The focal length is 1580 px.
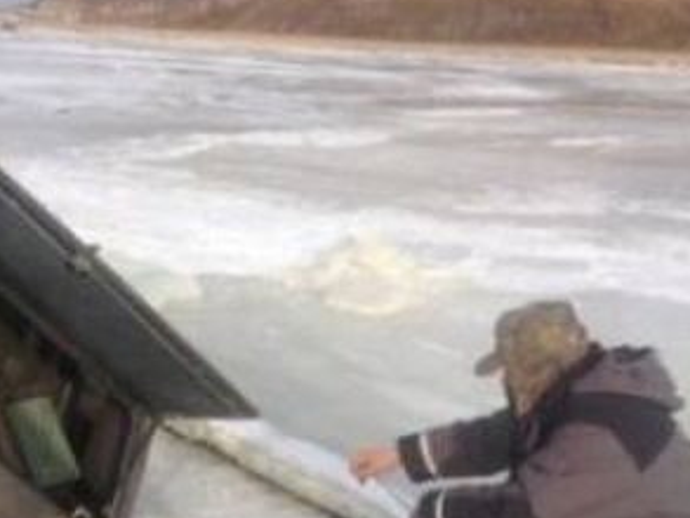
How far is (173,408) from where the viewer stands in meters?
4.81

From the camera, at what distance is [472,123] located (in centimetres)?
2155

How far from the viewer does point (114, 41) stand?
4171 cm

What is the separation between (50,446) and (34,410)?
0.41ft

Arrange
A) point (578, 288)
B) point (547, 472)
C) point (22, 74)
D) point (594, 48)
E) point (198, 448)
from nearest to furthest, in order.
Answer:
point (547, 472) < point (198, 448) < point (578, 288) < point (22, 74) < point (594, 48)

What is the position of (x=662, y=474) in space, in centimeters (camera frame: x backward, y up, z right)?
(-368, -50, 73)

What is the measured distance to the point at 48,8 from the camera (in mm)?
66211

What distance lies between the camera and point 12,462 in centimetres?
484

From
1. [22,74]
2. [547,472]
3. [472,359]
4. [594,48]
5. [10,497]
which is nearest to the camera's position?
[547,472]

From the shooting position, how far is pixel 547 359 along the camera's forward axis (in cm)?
375

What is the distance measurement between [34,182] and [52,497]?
8512mm

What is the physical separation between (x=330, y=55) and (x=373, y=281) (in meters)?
30.3

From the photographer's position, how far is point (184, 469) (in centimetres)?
591

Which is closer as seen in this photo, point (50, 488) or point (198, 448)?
point (50, 488)

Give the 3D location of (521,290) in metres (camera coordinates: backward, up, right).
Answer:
(-9.67, -0.20, 1.07)

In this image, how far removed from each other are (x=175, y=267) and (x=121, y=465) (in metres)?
4.90

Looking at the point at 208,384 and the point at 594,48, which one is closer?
the point at 208,384

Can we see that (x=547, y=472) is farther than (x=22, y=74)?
No

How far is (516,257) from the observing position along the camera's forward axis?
10.8 meters

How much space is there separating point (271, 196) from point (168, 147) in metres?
3.55

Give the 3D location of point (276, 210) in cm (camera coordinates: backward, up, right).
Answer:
(-1223, 37, -53)

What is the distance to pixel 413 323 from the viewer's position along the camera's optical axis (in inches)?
344

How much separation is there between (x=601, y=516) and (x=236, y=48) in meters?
37.7
